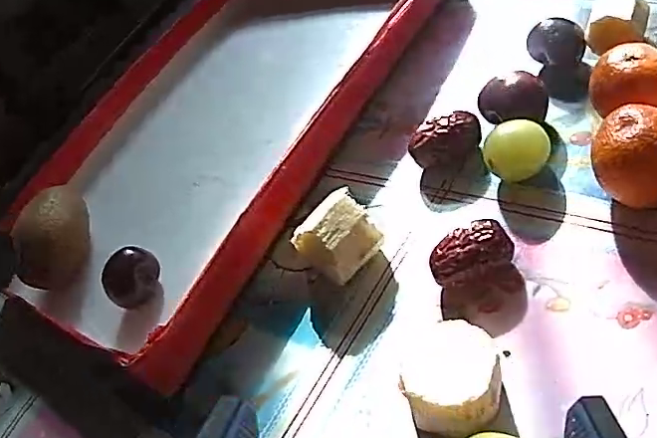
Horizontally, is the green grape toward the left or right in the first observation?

right

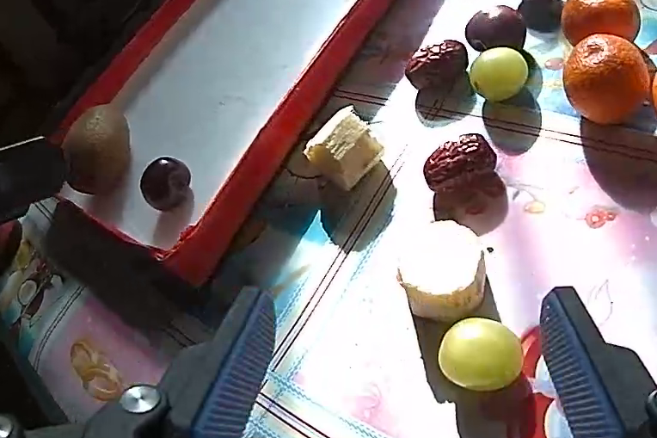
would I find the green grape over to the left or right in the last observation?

right

